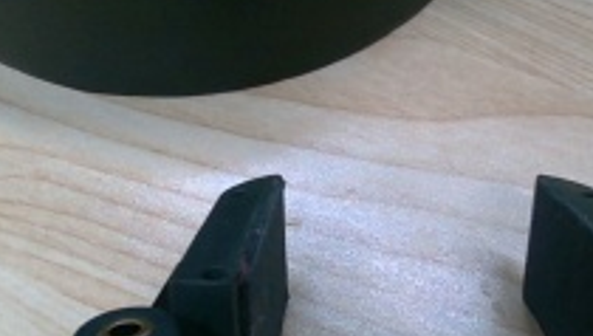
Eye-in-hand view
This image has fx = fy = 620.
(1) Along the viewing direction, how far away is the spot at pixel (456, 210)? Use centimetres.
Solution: 11.5 centimetres.
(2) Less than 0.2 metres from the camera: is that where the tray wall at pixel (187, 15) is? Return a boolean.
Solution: True
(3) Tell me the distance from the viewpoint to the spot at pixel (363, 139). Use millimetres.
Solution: 126 millimetres.
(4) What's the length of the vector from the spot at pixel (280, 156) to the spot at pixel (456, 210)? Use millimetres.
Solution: 37 millimetres.
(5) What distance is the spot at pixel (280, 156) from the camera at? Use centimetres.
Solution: 12.6 centimetres.
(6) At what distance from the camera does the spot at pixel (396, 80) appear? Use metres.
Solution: 0.134 metres.
